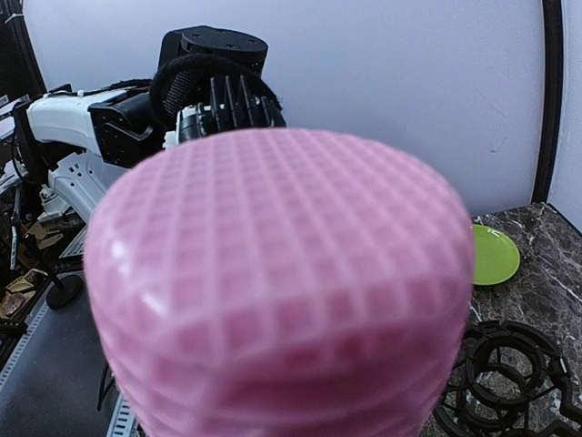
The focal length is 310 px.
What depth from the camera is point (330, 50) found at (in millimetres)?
449

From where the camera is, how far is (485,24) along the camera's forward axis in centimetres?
39.5

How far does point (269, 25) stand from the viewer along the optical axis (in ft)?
1.409

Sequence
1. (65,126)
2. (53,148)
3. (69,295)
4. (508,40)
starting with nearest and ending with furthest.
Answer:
(65,126), (53,148), (508,40), (69,295)

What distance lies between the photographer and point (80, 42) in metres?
0.426

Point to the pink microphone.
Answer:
(282, 291)

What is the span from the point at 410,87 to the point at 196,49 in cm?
43.4

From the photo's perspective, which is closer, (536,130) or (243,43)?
(243,43)

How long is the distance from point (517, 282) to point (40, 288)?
42.14 inches

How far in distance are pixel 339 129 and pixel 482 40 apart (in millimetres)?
322

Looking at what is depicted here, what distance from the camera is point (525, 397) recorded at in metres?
0.114

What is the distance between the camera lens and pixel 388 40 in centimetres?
43.3

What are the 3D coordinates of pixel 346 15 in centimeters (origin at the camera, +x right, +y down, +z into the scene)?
(10.0, -32.3, 41.5)

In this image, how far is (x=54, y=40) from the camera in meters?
0.417

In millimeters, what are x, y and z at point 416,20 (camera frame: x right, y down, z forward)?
(219, -327, 409)

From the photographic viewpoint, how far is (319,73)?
1.540 ft

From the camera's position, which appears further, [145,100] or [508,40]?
[508,40]

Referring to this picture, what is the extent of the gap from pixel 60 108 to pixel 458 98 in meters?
0.606
